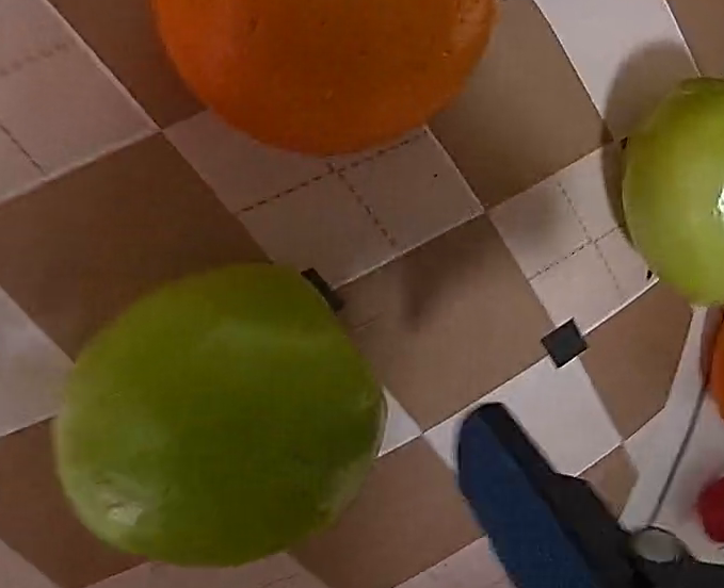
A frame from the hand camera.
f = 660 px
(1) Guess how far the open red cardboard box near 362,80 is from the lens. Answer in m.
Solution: Not in this picture.
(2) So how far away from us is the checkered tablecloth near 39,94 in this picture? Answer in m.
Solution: 0.118
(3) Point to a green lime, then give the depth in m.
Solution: 218,413, 0.104 m
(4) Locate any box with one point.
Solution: No box in this image.
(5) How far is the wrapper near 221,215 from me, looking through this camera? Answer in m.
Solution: Not visible.
